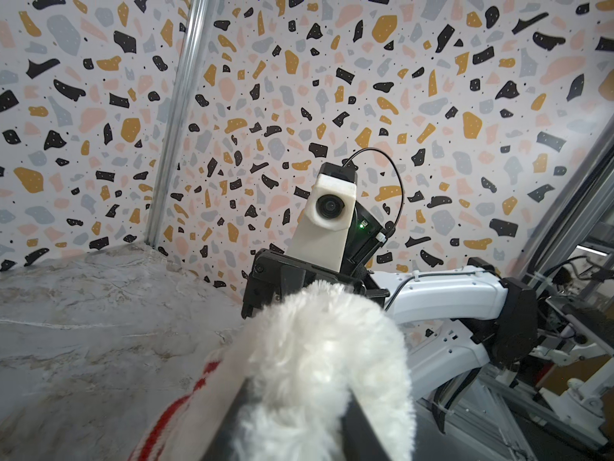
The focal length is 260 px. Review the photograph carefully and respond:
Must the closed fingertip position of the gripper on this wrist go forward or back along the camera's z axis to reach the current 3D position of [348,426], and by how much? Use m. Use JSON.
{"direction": "back", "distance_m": 0.025}

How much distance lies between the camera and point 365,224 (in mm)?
288

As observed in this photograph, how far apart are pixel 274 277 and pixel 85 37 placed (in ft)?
2.224

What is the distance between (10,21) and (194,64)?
40.4cm

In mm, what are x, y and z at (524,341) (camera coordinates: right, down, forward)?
(311, 149, 382)

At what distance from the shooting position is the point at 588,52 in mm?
611

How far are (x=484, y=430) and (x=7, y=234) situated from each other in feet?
4.238

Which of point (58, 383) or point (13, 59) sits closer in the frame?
point (58, 383)

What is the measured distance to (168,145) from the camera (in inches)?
31.95

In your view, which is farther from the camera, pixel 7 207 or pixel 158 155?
pixel 158 155

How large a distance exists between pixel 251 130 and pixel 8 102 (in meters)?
0.512

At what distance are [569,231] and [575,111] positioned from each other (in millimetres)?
251

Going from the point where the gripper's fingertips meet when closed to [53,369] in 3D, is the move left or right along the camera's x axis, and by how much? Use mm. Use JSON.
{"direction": "left", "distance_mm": 415}

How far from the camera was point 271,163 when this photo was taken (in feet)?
2.609

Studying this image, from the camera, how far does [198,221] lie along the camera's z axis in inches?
33.83

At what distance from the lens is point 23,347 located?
0.405 meters

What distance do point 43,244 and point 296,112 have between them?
28.48 inches

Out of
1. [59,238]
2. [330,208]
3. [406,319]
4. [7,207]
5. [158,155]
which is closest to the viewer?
[330,208]

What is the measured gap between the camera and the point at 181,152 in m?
0.842

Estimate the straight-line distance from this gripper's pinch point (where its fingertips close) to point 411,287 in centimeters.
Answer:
30.1

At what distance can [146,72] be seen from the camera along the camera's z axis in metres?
0.676

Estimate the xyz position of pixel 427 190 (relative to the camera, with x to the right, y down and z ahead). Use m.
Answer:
(0.317, -0.097, 0.709)

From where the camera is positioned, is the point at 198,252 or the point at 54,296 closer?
the point at 54,296

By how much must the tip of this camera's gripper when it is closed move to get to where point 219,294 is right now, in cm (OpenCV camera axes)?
(-26.1, 12.7, 67.0)

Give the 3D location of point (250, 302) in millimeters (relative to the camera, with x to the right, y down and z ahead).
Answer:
(-53, 63, 237)

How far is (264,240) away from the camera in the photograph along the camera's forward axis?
2.686ft

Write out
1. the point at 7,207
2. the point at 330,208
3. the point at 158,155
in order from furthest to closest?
the point at 158,155 > the point at 7,207 > the point at 330,208
